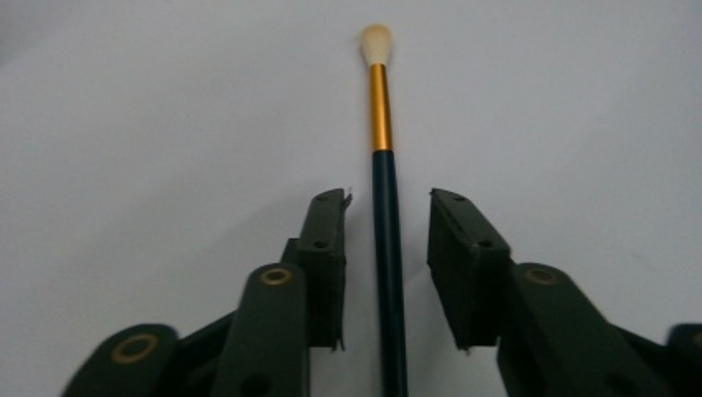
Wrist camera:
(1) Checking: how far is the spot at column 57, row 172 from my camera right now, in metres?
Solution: 0.115 m
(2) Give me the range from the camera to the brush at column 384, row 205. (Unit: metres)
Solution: 0.113 m
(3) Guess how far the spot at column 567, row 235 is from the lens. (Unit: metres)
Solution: 0.119 m
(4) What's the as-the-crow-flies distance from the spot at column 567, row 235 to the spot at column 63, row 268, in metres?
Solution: 0.158 m
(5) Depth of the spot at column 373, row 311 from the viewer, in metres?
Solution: 0.107 m
